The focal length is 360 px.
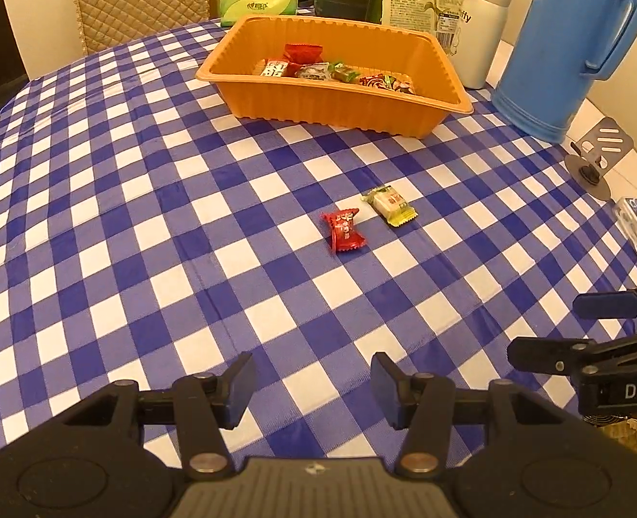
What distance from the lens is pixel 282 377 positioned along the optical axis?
8.73 inches

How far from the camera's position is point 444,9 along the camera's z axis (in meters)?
0.471

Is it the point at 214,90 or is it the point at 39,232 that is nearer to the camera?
the point at 39,232

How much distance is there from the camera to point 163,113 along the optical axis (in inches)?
14.41

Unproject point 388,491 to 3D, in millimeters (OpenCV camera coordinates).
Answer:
(12, 39, 51)

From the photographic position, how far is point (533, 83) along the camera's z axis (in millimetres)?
376

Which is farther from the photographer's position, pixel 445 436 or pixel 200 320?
pixel 200 320

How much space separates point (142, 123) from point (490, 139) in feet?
1.357

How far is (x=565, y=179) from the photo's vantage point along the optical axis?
0.378 metres

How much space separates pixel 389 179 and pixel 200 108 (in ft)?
0.747

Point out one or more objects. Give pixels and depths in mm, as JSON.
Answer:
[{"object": "orange tray", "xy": [323, 107], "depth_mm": 340}, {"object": "red candy", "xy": [343, 231], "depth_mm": 270}, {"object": "blue jug", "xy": [570, 48], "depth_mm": 305}, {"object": "yellow-green candy", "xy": [390, 205], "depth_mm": 297}, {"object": "white flask", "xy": [485, 29], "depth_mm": 383}]

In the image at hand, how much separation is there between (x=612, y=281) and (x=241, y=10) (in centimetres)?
66.3

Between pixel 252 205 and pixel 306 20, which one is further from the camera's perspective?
pixel 306 20

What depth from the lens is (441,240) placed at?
0.296 metres

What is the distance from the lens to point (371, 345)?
23.9 centimetres

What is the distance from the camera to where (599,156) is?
1.126 feet

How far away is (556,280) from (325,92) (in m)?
0.283

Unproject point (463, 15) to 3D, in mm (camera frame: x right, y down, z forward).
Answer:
(203, -342, 390)
